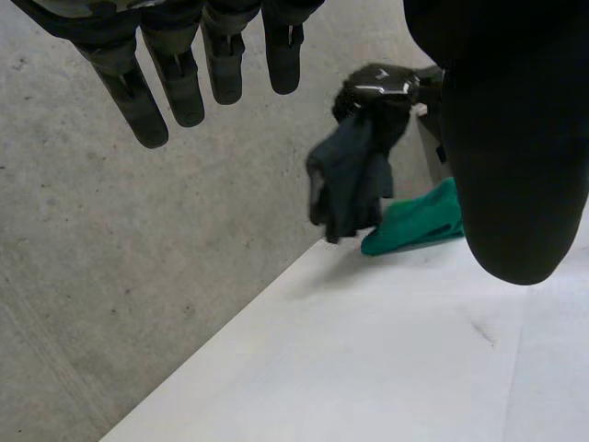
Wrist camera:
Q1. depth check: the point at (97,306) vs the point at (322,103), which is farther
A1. The point at (322,103)

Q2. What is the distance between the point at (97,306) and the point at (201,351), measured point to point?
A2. Roughly 20.1 centimetres

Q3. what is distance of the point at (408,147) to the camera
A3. Roughly 152.3 centimetres

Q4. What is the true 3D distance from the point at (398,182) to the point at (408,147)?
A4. Roughly 20.6 centimetres

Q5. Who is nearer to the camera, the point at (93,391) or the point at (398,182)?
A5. The point at (93,391)

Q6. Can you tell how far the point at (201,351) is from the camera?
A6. Roughly 67.4 centimetres

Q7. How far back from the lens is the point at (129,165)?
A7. Roughly 66.5 centimetres

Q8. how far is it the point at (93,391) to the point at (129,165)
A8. Roughly 38.5 centimetres

